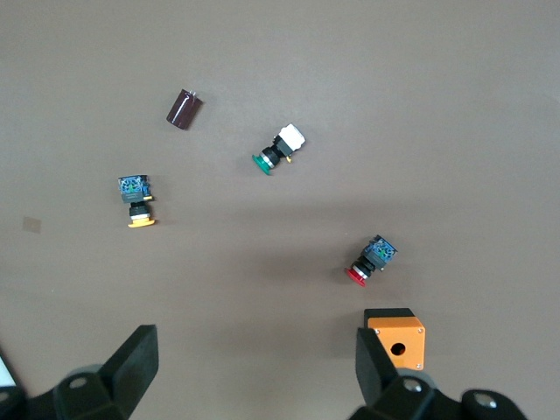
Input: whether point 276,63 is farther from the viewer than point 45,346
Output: no
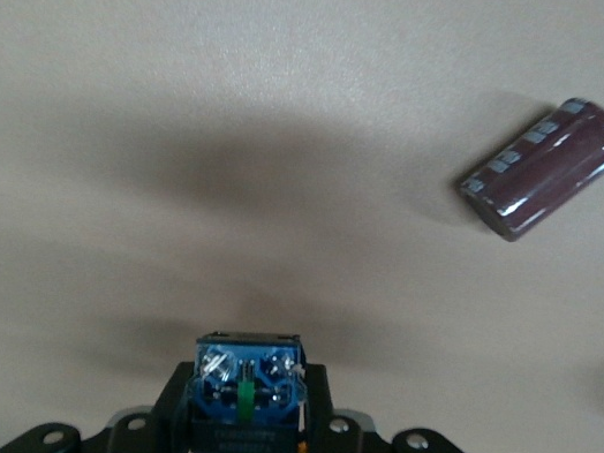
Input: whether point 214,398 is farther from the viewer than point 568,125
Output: no
